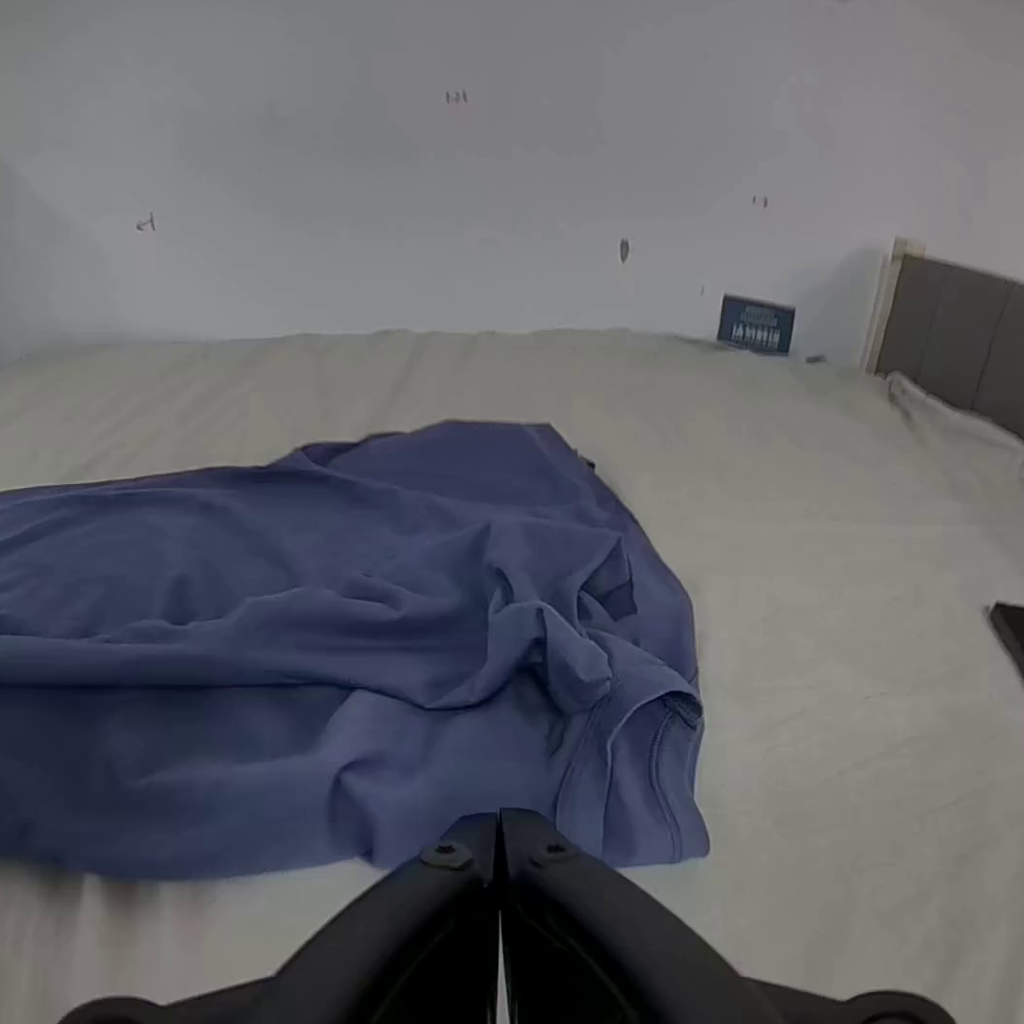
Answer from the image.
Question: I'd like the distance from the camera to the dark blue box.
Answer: Depth: 102.2cm.

